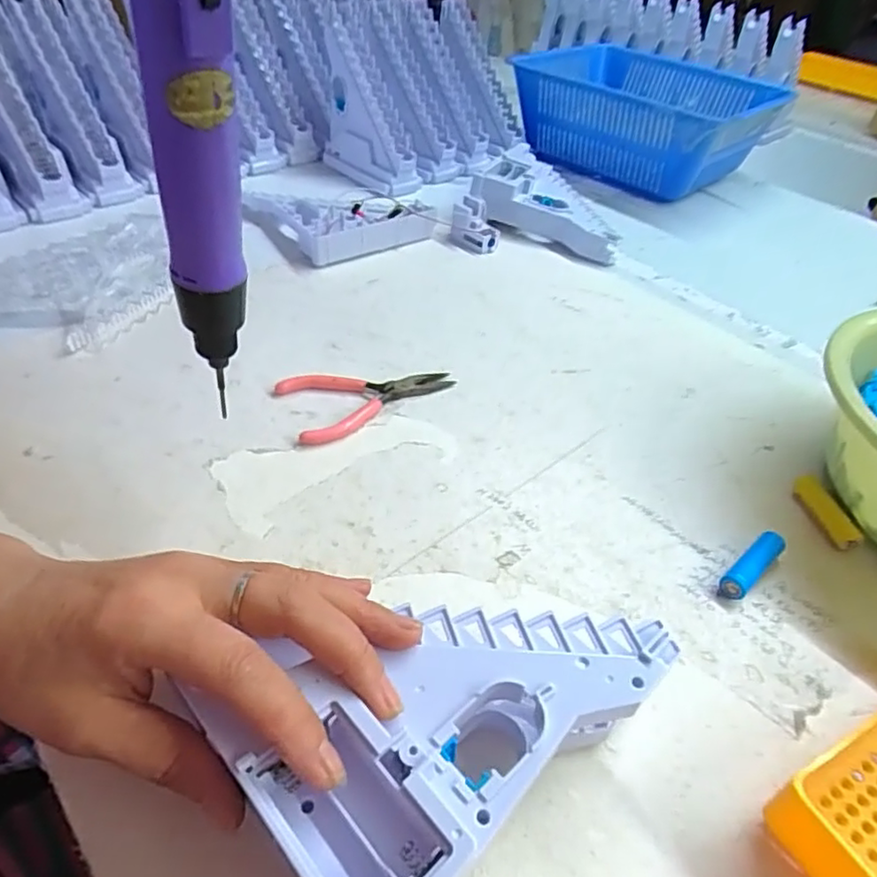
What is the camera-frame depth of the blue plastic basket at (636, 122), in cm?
81.9
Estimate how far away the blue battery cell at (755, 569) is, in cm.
34.1
